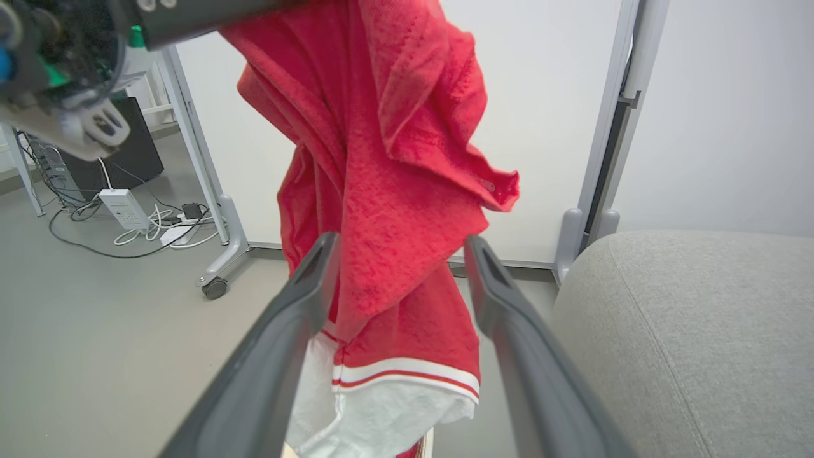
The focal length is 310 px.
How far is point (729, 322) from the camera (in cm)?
26.8
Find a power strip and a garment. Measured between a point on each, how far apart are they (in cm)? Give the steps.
Power strip: pixel (119, 201), depth ≈ 109.6 cm
Garment: pixel (363, 78), depth ≈ 11.7 cm
Gap in the image plane ≈ 103.1 cm
Depth gap = 109.6 - 11.7 = 97.9 cm
Distance = √(gap in the image plane² + depth gap²) = √(103.1² + 97.9²) = 142.2 cm
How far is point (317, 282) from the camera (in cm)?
8.0
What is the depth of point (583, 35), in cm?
55.7
